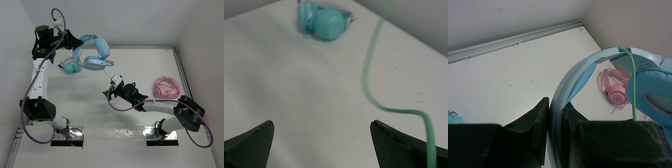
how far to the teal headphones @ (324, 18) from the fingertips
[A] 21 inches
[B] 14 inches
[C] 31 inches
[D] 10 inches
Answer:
B
